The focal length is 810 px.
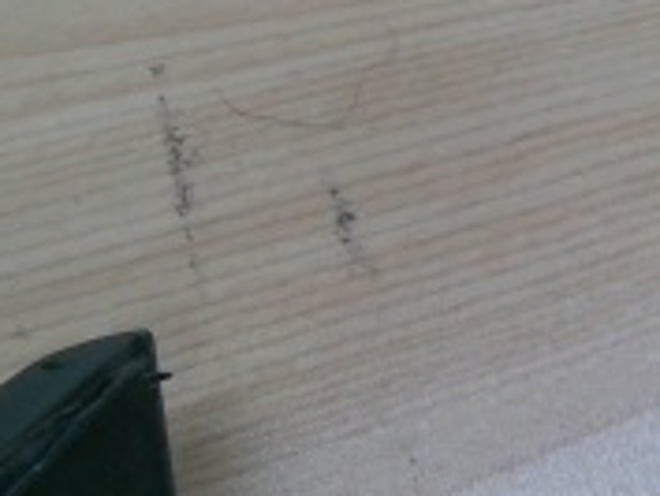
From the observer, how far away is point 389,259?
0.360 ft

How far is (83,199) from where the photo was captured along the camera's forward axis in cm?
12.3

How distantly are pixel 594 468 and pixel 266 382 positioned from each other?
42 mm

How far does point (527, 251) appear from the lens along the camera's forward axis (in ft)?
0.351

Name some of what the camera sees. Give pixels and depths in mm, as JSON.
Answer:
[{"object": "table", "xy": [583, 147], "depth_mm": 114}]

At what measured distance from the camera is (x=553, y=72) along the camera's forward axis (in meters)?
0.122

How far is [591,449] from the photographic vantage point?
9.2 cm

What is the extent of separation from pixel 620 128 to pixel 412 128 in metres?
0.031

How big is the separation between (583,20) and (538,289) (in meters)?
0.050

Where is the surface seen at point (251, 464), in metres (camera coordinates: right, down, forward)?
(-0.009, 0.026, 0.098)

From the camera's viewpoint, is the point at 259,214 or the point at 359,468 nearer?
the point at 359,468

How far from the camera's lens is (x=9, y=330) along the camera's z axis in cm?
11.3

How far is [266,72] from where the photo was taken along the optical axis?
13.1cm

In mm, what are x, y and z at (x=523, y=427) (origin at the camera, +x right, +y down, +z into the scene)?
(23, 22, 94)

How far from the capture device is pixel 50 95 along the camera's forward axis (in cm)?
13.5

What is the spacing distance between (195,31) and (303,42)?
18mm

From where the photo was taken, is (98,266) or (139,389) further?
(98,266)

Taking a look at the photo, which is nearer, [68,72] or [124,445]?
[124,445]
